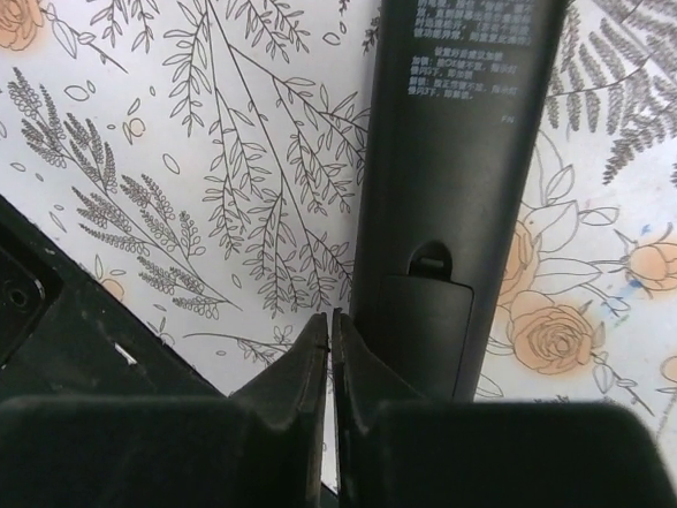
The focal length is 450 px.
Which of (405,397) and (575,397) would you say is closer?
(405,397)

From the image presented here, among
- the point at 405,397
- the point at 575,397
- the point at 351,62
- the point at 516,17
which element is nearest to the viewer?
the point at 405,397

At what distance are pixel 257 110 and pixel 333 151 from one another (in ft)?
0.090

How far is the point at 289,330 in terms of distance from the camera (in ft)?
0.560

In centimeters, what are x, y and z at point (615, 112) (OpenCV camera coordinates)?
(7.7, -4.0, 12.7)

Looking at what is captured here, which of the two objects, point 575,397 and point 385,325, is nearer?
point 385,325

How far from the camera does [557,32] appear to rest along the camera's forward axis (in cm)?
11.2

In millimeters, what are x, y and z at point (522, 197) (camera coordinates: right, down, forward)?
(53, -16, 131)

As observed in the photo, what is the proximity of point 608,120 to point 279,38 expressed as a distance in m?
0.098

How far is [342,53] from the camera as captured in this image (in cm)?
13.5

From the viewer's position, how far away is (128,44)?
145 mm

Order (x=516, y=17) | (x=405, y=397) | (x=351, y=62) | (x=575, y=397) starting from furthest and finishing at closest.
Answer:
(x=575, y=397)
(x=351, y=62)
(x=516, y=17)
(x=405, y=397)

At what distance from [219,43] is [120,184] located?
6.2 centimetres

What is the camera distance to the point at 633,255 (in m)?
0.139

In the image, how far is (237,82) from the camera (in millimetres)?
143

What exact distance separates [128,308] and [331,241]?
9.0 centimetres

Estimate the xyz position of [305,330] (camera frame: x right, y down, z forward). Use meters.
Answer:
(-0.009, 0.021, 0.127)

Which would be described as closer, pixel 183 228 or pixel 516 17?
pixel 516 17

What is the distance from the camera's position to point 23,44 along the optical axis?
0.496 ft

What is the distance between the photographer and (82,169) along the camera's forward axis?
0.536ft

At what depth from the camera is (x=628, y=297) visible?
14.4 cm

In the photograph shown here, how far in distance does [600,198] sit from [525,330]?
48 millimetres

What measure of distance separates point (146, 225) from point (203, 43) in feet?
0.220
